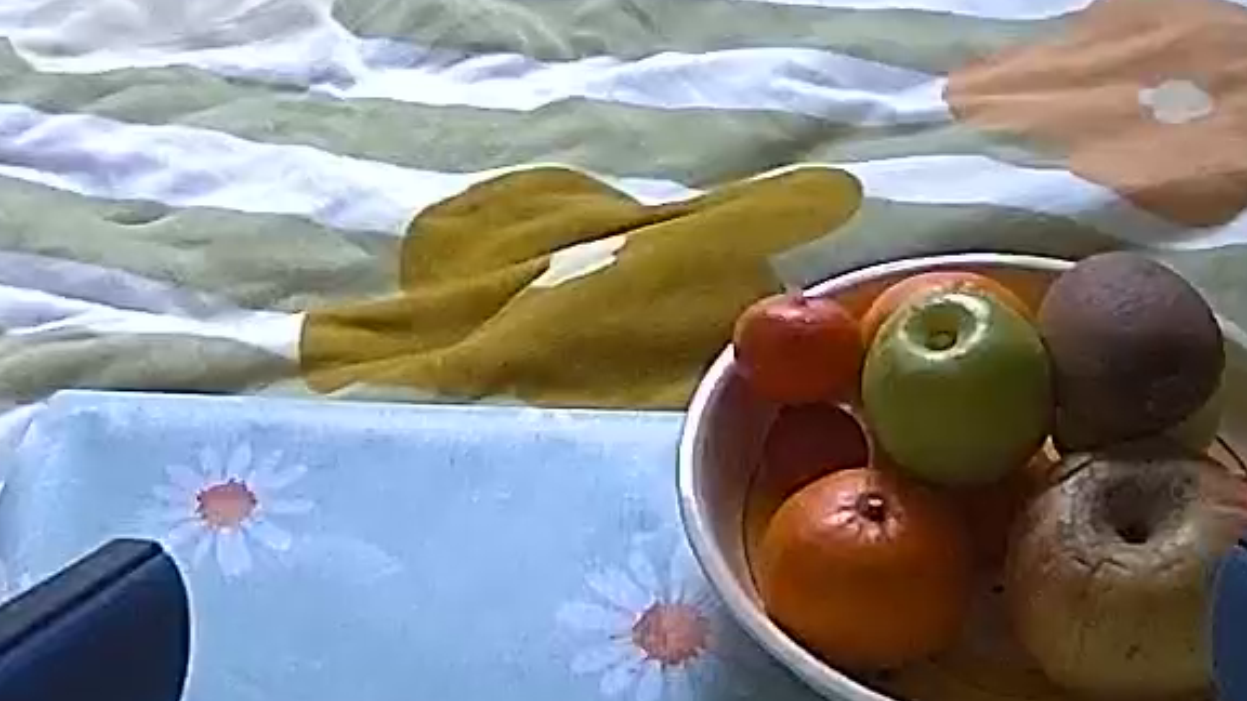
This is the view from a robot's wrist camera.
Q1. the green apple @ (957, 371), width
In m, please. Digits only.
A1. 0.050

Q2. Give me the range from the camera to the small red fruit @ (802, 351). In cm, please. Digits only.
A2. 47.1

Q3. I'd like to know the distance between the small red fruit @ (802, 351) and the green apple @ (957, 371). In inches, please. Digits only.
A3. 2.5

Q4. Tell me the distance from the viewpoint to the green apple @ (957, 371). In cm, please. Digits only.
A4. 42.1

